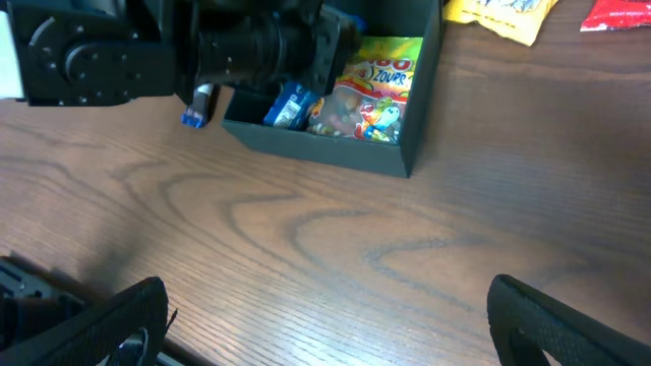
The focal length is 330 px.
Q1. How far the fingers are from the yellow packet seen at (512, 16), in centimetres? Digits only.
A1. 39.1

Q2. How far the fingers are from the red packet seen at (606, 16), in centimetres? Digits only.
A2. 41.4

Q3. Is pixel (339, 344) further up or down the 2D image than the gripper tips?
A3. down

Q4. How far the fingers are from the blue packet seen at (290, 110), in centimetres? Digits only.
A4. 32.5

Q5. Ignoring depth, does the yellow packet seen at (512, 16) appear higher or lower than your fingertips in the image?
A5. higher

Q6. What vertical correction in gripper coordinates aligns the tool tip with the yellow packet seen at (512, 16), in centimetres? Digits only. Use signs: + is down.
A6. -8.6

